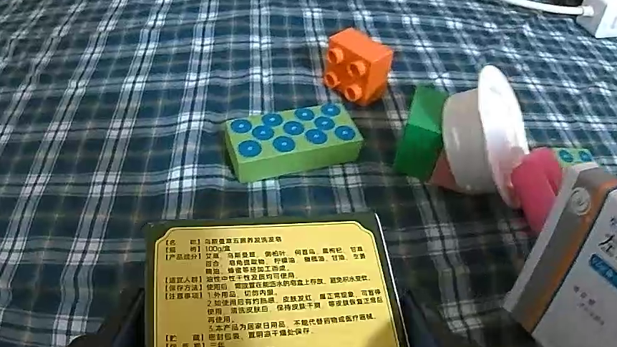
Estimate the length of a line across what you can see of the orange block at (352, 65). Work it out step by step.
Actual size ≈ 3.7 cm
Edges: (325, 59), (389, 74)
Apparent size = √((389 - 325)² + (74 - 59)²) = 66 px
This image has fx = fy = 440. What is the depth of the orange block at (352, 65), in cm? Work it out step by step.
Depth = focal length × actual size / apparent size = 440 × 3.7 / 66 = 24.7 cm
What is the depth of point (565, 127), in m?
0.242
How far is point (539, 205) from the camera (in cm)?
15.3
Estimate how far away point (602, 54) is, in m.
0.318
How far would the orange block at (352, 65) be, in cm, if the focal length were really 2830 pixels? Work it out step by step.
Depth = focal length × actual size / apparent size = 2830 × 3.7 / 66 = 158.7 cm
